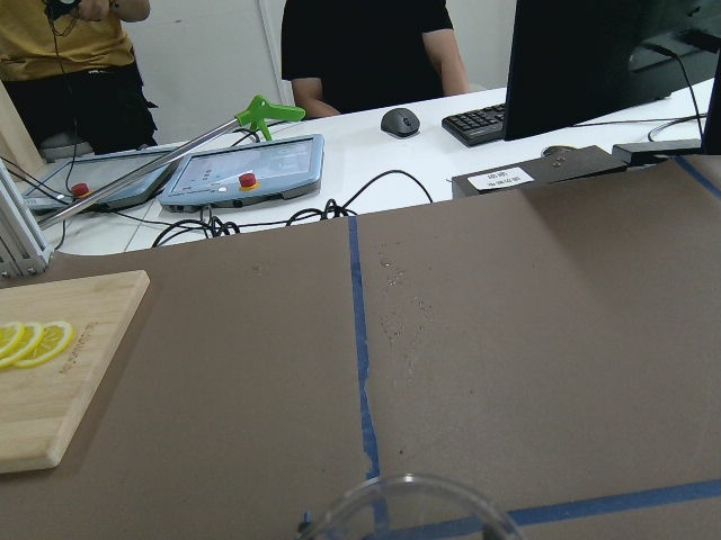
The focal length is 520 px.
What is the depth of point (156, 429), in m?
0.410
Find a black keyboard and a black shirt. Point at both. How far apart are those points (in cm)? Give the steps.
Black keyboard: at (479, 126), depth ≈ 103.6 cm
Black shirt: at (364, 47), depth ≈ 145.9 cm
Difference in the image plane ≈ 40.5 cm
Depth difference = 145.9 - 103.6 = 42.3 cm
Distance = √(difference in the image plane² + depth difference²) = √(40.5² + 42.3²) = 58.6 cm
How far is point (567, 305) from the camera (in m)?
0.459
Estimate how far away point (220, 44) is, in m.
2.290
